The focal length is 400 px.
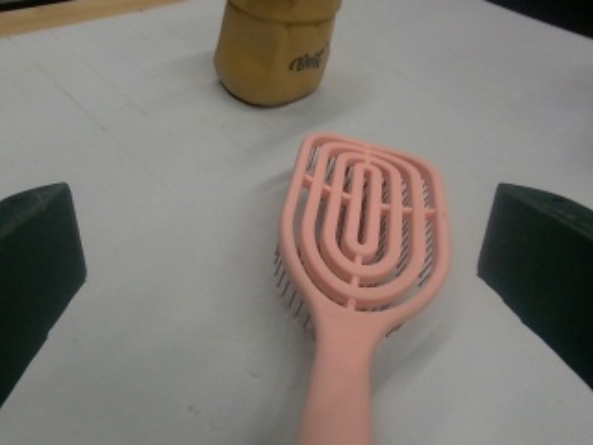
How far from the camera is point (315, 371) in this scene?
138 millimetres

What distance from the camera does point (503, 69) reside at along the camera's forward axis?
15.89 inches

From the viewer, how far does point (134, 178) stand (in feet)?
0.72

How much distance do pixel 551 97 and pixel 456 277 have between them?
260 mm

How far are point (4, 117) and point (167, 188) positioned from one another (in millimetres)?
121

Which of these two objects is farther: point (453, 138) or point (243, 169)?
point (453, 138)

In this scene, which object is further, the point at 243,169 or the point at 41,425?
the point at 243,169

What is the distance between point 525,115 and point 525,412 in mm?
257

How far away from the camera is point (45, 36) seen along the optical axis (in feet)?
1.03

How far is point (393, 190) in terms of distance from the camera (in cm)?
19.8

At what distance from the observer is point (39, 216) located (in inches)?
2.64

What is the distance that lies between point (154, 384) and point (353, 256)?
0.09m

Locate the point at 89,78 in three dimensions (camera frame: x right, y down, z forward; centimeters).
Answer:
(-15.1, -10.5, 28.1)

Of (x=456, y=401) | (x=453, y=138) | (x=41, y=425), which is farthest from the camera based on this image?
(x=453, y=138)

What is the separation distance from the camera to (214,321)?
0.17m

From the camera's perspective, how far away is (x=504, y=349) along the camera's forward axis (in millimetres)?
187

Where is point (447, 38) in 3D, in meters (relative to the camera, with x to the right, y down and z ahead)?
(0.158, -0.194, 0.437)

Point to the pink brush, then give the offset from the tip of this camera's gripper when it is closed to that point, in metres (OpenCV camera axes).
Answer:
[365,251], offset (0.033, 0.016, 0.063)
